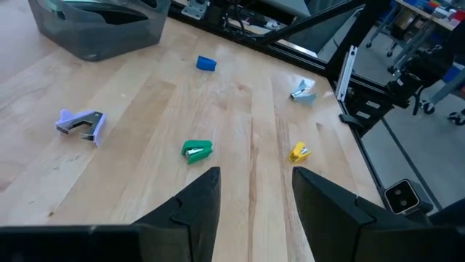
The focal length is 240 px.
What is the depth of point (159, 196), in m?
0.255
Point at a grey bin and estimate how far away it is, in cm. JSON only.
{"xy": [102, 30], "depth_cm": 35.4}
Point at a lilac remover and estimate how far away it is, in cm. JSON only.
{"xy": [82, 124], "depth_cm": 27.0}
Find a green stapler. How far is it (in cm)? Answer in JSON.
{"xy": [197, 150], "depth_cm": 30.1}
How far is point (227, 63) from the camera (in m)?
0.528
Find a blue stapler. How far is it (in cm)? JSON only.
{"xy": [207, 62], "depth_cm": 46.6}
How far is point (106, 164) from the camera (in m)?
0.259
